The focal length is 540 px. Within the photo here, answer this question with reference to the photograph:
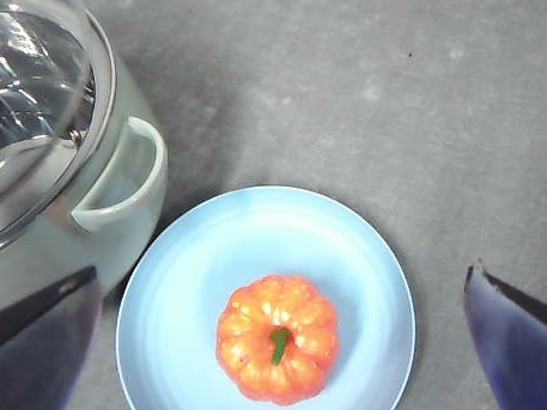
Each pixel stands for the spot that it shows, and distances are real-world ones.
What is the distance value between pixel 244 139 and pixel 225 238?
0.096 m

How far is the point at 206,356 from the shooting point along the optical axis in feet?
1.252

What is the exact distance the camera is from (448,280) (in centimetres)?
39.1

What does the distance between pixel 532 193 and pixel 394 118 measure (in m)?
0.123

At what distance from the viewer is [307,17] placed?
521 mm

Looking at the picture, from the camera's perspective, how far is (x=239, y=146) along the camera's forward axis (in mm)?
460

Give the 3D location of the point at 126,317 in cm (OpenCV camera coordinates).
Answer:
(-10.1, 7.7, 38.0)

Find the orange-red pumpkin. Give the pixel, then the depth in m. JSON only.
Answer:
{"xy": [278, 337], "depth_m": 0.326}

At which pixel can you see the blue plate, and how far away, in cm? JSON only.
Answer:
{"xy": [189, 285], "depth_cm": 40.4}

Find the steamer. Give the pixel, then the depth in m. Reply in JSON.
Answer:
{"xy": [119, 189], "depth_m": 0.333}

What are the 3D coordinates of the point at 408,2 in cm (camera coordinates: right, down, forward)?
(13.2, -19.7, 51.5)

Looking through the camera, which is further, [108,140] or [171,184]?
[171,184]

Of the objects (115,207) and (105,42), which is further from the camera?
(105,42)

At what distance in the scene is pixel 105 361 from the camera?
392 millimetres

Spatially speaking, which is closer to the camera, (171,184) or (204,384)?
(204,384)

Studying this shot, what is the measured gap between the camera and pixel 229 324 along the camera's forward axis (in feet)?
1.097

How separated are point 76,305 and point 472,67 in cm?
44.2

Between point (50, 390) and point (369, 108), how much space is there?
1.304 ft

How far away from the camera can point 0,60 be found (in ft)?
1.334

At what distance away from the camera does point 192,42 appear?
52.1cm
